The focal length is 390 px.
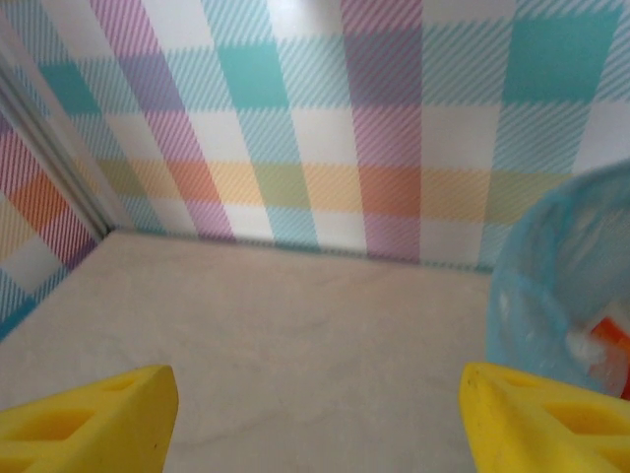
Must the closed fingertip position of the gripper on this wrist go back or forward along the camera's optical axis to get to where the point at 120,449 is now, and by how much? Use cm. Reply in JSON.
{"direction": "back", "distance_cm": 2.5}

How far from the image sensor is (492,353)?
0.773 ft

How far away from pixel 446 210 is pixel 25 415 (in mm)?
549

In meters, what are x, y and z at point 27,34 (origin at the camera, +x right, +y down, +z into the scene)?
(-0.436, -0.312, 0.591)

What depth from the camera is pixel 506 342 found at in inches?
8.60

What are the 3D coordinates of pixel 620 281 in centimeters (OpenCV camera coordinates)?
(26.9, 3.8, 33.2)

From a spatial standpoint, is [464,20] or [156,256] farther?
[156,256]

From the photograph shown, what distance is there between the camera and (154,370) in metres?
0.09

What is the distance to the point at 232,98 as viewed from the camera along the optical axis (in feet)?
1.79

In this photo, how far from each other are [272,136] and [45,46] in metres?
0.39

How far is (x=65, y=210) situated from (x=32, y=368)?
13.39 inches

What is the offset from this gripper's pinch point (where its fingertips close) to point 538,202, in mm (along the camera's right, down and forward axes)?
(153, -59, 166)

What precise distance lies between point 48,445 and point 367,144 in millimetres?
506

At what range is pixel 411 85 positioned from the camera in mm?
452

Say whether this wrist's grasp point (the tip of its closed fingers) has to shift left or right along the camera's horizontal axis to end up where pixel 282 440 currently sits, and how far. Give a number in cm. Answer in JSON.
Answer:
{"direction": "left", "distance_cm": 3.5}

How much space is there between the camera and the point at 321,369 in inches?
20.05

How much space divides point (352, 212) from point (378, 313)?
16.3 cm

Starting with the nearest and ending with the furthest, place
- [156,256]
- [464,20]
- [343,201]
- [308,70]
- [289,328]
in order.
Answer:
[464,20]
[308,70]
[289,328]
[343,201]
[156,256]

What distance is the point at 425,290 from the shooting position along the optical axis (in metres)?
0.57

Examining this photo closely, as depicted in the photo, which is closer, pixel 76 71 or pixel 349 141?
pixel 349 141

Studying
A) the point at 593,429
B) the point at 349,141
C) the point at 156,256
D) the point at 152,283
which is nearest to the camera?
the point at 593,429

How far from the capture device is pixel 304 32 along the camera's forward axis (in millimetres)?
452

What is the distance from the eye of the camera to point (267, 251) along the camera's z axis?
69.9cm

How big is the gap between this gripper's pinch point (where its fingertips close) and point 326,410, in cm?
41.2

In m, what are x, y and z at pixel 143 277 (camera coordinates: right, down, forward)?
(-0.307, 0.072, 0.707)

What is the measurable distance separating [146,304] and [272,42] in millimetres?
459

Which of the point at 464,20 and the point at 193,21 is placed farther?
the point at 193,21
